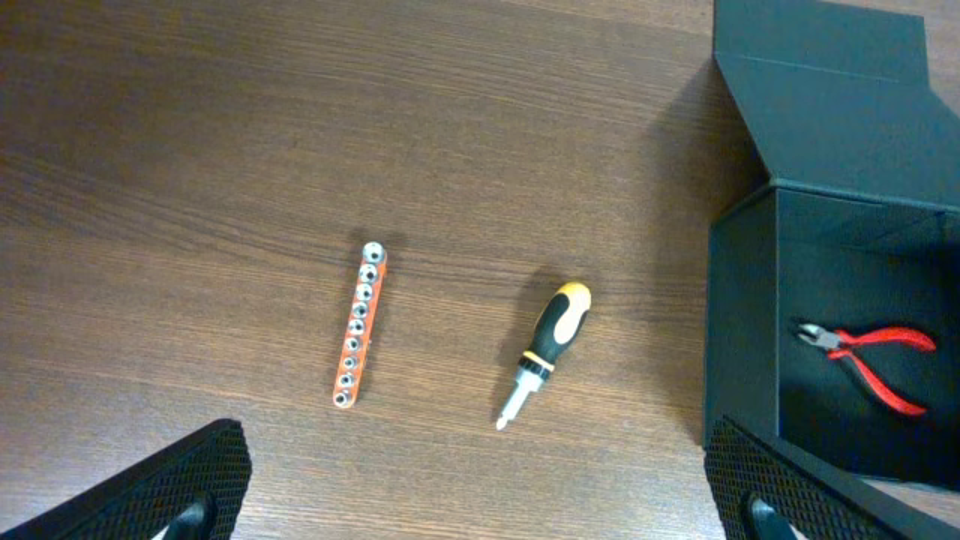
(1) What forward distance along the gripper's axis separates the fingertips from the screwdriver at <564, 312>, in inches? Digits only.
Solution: 9.0
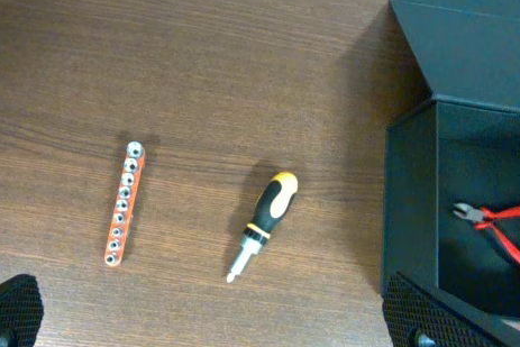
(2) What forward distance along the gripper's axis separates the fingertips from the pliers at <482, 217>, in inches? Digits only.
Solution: 9.7
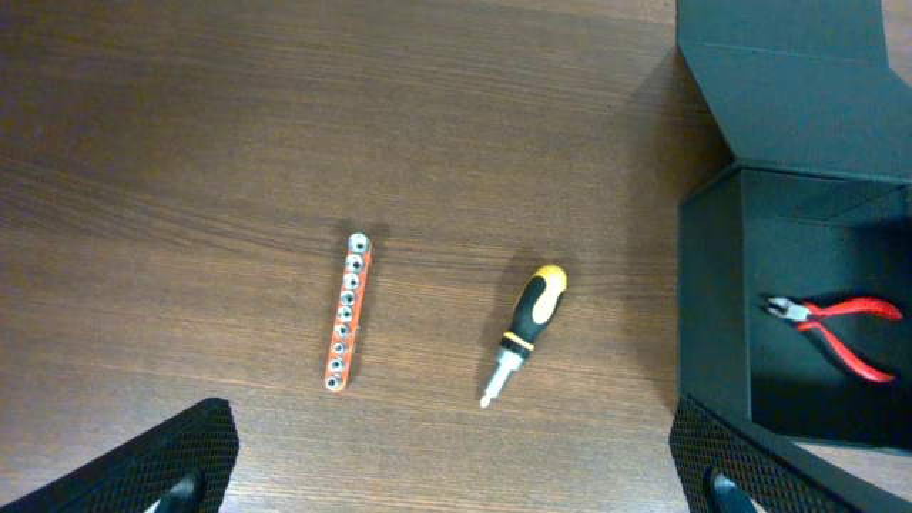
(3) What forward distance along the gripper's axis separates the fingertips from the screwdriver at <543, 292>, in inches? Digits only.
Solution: 9.1
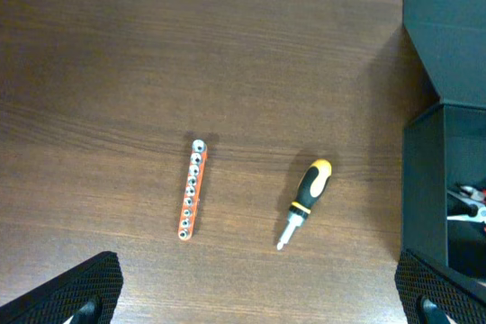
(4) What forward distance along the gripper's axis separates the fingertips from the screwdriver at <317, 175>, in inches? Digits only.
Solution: 9.2
